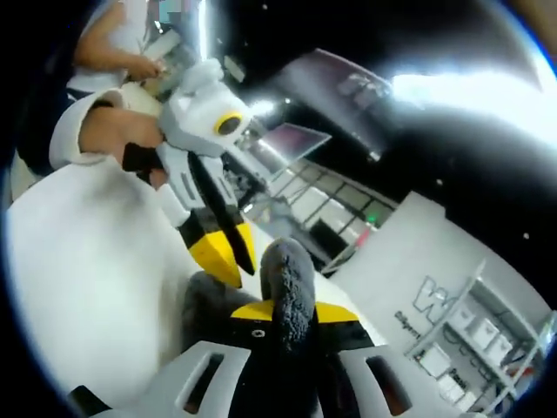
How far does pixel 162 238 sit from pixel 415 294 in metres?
2.885

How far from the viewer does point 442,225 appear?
2.250 metres

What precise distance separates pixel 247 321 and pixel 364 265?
3.104 m

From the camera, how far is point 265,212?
2.584 meters

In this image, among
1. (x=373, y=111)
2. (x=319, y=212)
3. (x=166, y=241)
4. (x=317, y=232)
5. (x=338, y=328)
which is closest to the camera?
(x=338, y=328)

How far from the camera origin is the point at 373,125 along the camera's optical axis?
0.542 metres

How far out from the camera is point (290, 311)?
0.276 feet

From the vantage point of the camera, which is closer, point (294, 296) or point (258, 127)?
point (294, 296)

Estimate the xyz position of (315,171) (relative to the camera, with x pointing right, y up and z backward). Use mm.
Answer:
(805, 1397, -5609)

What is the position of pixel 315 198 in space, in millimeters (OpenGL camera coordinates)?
(698, 477, -4947)

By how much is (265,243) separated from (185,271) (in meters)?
0.401

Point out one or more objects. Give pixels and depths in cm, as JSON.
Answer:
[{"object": "towel", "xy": [287, 266], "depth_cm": 10.7}, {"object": "screen", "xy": [292, 138], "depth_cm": 63.6}]

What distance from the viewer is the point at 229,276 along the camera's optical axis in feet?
0.497

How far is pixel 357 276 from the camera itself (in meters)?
2.773

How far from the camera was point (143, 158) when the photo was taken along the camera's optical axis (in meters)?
0.127

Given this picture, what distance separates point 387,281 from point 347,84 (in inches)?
106.16

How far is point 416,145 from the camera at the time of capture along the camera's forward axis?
2.282m

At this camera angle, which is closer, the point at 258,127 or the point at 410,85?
the point at 410,85
